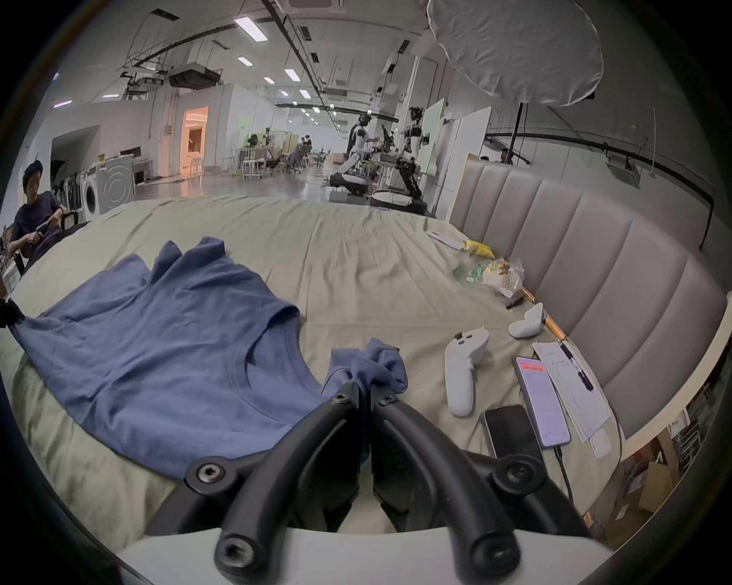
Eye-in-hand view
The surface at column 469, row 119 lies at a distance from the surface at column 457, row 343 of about 332.2 cm.
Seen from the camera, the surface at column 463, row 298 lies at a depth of 42.4 cm.
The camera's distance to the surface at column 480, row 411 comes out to 21.8 cm.
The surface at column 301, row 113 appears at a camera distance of 505.6 cm.
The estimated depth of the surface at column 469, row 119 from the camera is 211.0 cm.
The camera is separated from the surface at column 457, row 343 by 28.1 cm.
